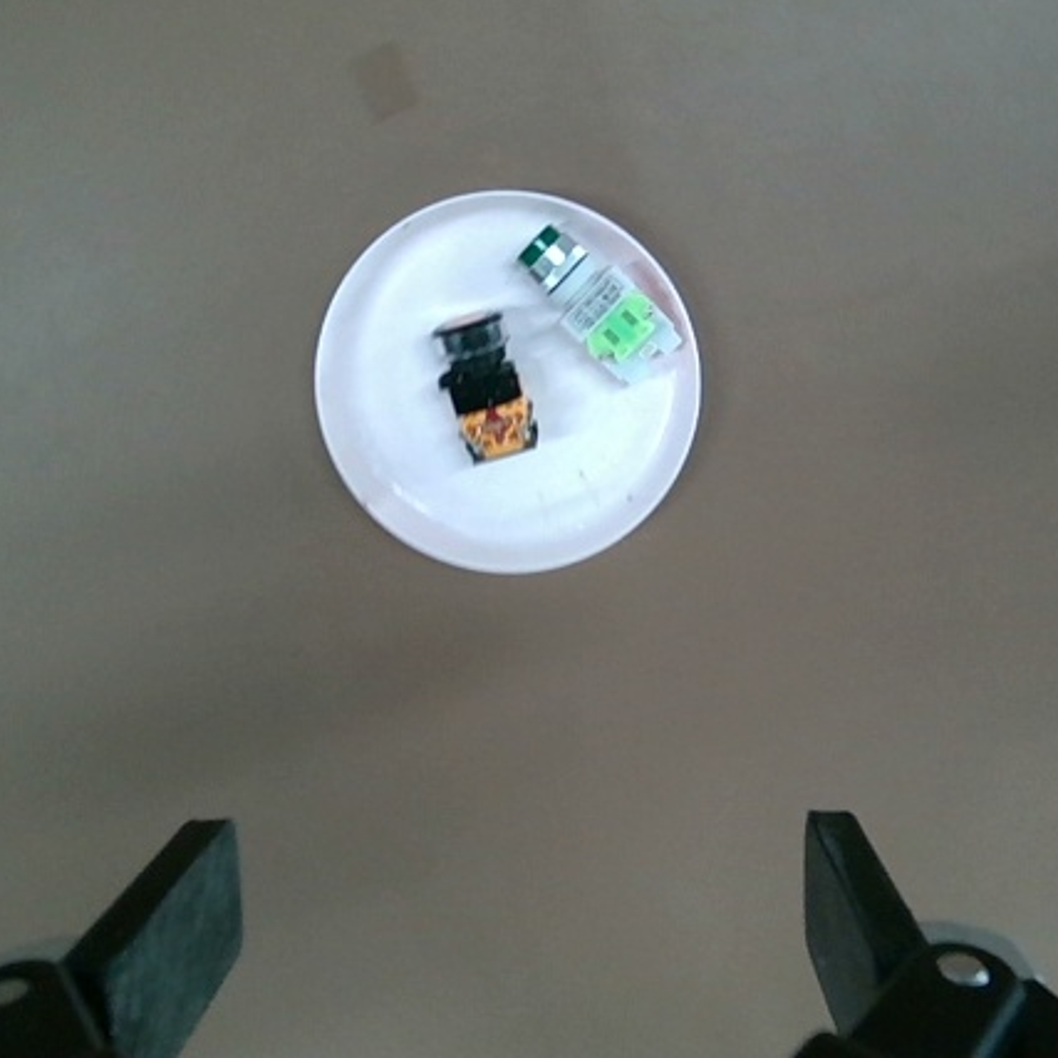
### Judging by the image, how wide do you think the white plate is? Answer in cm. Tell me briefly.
I'd say 18.5 cm.

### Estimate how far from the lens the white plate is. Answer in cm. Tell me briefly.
Roughly 49.1 cm.

